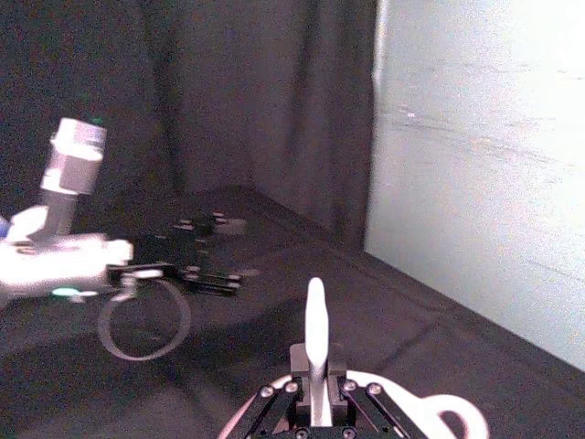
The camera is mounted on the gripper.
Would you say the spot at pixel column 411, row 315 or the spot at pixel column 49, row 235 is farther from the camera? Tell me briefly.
Farther: the spot at pixel column 411, row 315
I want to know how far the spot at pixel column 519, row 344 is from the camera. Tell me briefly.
It's roughly 419 millimetres from the lens.
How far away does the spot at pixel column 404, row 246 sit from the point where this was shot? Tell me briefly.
It's roughly 928 millimetres from the lens.
